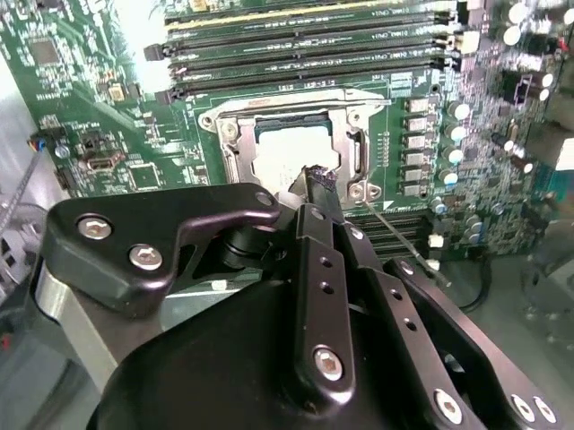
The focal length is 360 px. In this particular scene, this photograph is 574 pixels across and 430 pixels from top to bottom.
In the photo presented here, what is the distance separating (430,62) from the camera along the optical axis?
18.1cm

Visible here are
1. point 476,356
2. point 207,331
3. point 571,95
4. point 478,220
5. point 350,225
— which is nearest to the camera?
point 207,331

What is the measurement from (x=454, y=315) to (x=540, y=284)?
144mm

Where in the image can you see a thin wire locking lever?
(404, 242)

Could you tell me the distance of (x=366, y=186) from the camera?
0.719ft

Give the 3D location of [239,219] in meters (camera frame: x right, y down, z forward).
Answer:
(-0.014, 0.002, 0.103)

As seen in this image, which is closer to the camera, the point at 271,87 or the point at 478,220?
the point at 271,87

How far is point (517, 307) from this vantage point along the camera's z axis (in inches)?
8.48

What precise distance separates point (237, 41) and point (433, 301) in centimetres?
14.7

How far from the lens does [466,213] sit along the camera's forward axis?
23.3 cm

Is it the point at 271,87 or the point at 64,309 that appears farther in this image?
the point at 271,87

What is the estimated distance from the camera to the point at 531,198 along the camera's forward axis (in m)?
0.227

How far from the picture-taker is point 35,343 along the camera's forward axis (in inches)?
9.10

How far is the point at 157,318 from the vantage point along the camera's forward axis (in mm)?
75

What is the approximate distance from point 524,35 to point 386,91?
2.85 inches

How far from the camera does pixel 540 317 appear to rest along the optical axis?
0.203m

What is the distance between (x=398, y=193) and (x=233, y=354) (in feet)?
0.596

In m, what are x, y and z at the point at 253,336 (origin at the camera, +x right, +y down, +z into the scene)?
(-0.007, 0.025, 0.072)
